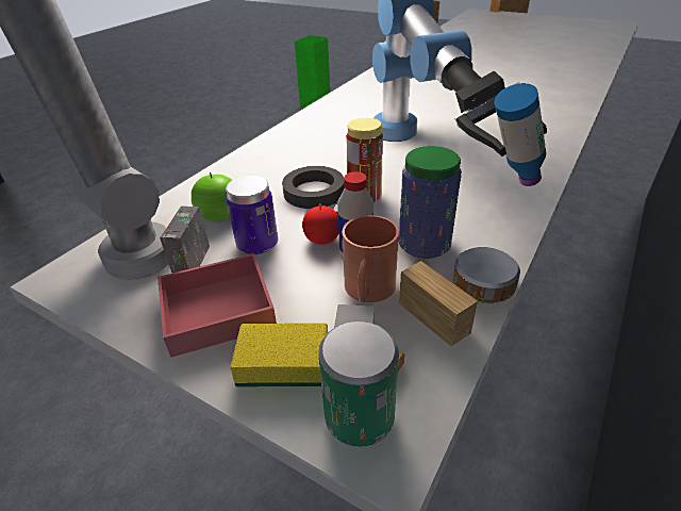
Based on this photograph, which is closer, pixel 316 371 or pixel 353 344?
pixel 353 344

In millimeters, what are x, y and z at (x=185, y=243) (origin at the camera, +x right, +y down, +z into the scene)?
(-214, -17, 651)

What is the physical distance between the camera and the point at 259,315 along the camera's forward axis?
58.0 centimetres

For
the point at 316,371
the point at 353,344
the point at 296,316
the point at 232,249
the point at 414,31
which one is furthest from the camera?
the point at 414,31

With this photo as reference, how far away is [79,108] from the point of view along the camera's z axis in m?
0.54

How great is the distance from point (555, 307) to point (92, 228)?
1.86 m

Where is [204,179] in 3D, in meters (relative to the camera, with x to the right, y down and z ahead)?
(-0.220, -0.123, 0.760)

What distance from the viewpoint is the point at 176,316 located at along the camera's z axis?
2.033ft

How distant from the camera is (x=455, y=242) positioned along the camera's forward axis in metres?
0.73

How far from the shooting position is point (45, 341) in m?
1.52

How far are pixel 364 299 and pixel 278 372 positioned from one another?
0.462 ft

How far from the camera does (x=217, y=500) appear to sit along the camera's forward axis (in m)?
1.11

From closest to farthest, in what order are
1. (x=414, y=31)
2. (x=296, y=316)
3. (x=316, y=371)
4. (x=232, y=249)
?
(x=316, y=371)
(x=296, y=316)
(x=232, y=249)
(x=414, y=31)

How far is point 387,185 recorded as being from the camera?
0.87 metres

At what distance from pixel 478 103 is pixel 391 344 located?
431 millimetres

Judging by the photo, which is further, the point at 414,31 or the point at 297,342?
the point at 414,31

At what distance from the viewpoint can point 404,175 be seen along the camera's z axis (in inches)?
25.17

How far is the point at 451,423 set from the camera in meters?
0.49

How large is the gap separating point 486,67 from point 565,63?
0.23 meters

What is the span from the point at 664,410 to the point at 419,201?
1.738 feet

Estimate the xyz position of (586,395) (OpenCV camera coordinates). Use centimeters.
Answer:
(67.8, 38.5, 129.4)

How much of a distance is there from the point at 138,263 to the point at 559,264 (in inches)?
59.80
